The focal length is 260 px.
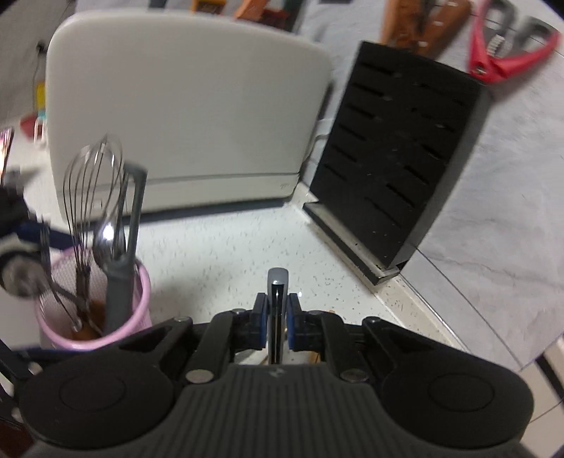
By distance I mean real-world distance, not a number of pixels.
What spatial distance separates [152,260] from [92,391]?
274 millimetres

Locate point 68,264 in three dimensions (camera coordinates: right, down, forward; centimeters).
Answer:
(-15.1, 2.0, 14.6)

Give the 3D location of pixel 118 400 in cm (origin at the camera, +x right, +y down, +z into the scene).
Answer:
(-3.3, 3.4, 3.9)

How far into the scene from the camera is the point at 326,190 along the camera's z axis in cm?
33.9

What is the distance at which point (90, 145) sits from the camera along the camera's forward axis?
0.747 feet

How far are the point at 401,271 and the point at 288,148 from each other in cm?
24.1

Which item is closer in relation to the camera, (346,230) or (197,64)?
(197,64)

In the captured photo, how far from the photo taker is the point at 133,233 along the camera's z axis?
0.500 feet

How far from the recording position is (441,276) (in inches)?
10.50

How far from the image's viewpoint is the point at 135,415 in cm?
3.6

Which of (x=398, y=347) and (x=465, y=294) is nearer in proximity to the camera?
(x=398, y=347)

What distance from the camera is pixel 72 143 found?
0.21 metres

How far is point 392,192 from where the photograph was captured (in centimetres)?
25.7

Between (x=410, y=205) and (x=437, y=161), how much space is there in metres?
0.06

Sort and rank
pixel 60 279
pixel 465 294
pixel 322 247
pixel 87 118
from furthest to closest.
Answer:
pixel 322 247 > pixel 465 294 > pixel 87 118 > pixel 60 279

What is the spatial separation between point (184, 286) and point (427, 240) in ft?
0.94

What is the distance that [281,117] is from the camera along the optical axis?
1.120ft

